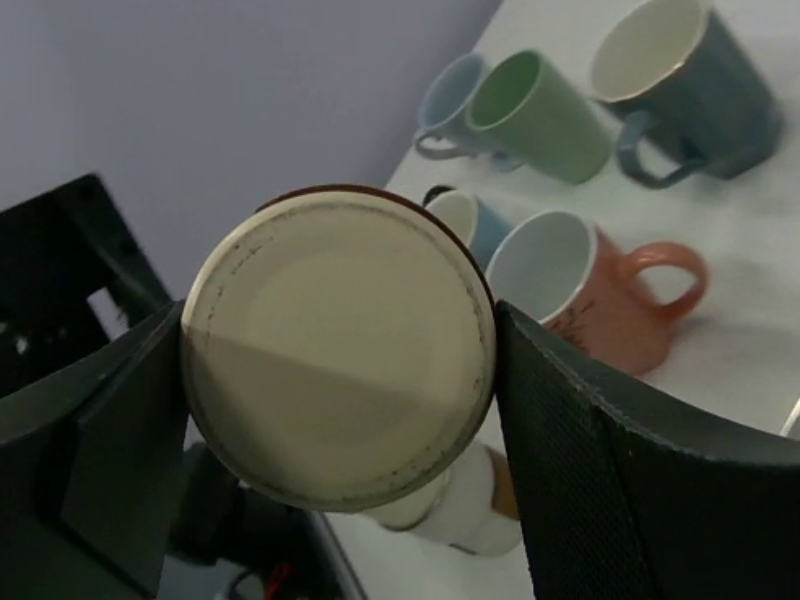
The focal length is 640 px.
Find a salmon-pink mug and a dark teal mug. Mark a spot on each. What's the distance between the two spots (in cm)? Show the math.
Salmon-pink mug: at (556, 267), depth ≈ 41.5 cm
Dark teal mug: at (672, 72), depth ≈ 35.6 cm
Difference across the image ≈ 12.3 cm
Depth difference = 41.5 − 35.6 = 5.9 cm
Straight-line distance = √(difference across the image² + depth difference²) = √(12.3² + 5.9²) = 13.6 cm
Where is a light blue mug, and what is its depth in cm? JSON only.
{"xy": [441, 113], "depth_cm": 62.8}
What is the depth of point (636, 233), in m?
0.462
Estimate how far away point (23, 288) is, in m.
0.253
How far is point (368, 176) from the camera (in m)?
0.870
